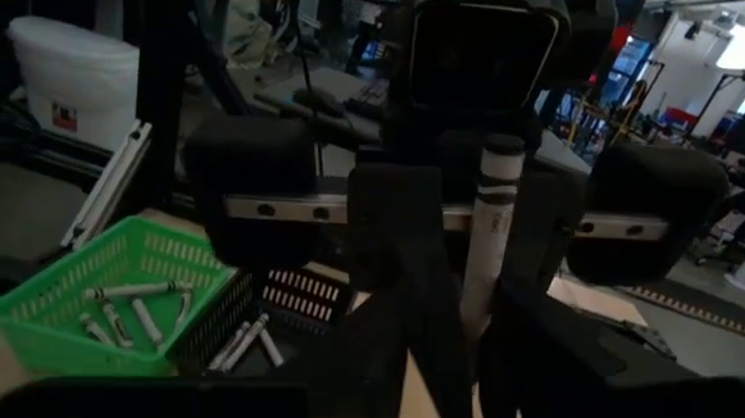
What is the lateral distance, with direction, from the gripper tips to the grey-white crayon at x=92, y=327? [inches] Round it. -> 11 left
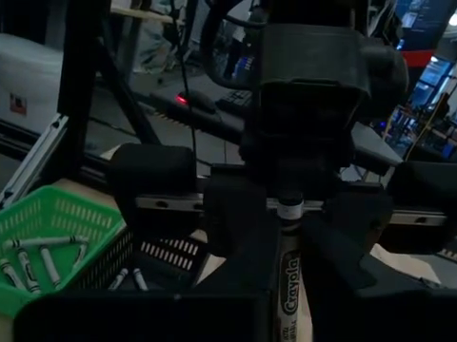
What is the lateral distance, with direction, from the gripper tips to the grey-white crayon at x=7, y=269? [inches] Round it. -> 11 left
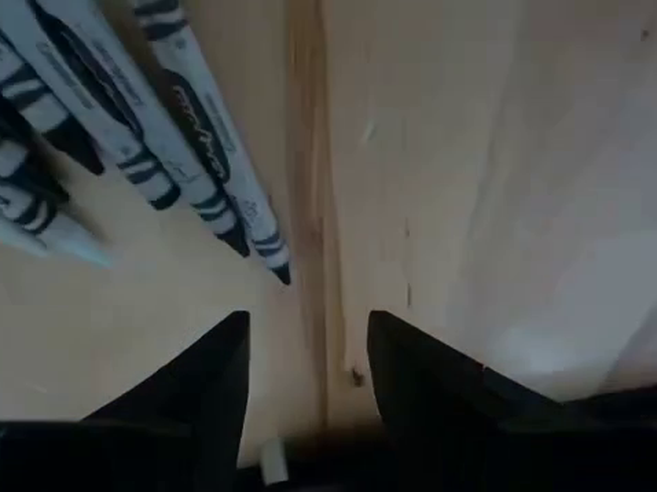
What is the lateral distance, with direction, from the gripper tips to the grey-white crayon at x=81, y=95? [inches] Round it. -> 2 left
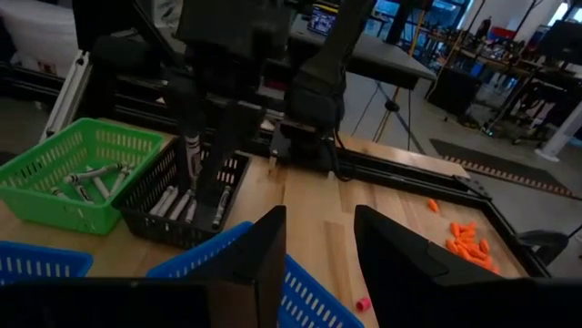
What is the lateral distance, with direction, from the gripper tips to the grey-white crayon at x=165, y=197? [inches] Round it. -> 7 left
